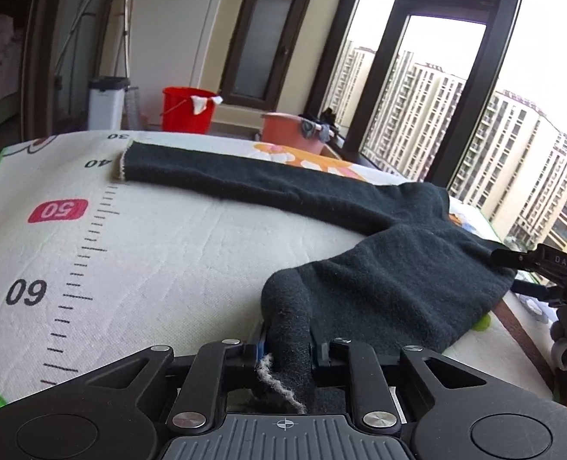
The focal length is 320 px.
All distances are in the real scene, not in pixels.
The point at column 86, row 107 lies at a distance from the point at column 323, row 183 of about 60.2 inches.
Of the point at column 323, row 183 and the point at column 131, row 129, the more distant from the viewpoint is the point at column 131, row 129.
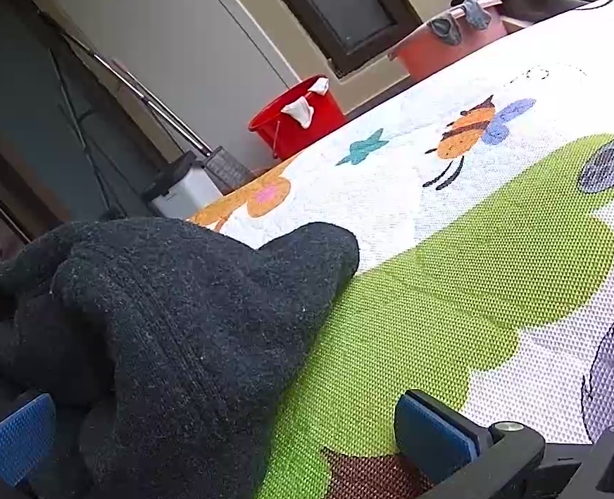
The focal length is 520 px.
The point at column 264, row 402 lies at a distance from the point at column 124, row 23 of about 87.2 inches.
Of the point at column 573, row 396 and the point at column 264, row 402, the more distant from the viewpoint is the point at column 264, row 402.
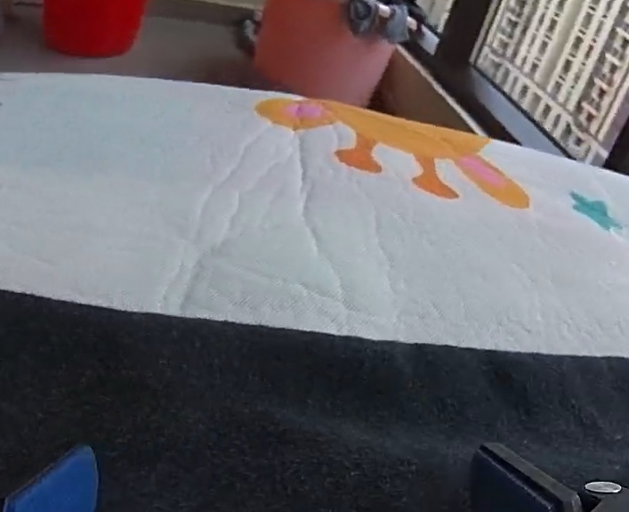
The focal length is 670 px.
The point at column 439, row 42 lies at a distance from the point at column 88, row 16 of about 36.1 inches.
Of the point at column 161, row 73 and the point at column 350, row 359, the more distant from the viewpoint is the point at column 161, row 73.
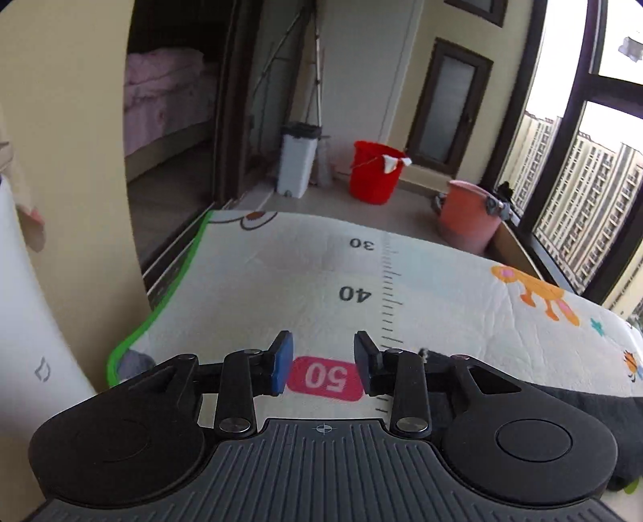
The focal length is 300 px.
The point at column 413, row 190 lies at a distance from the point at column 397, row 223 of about 22.6 inches.
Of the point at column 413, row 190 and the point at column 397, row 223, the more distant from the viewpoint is the point at column 413, row 190.
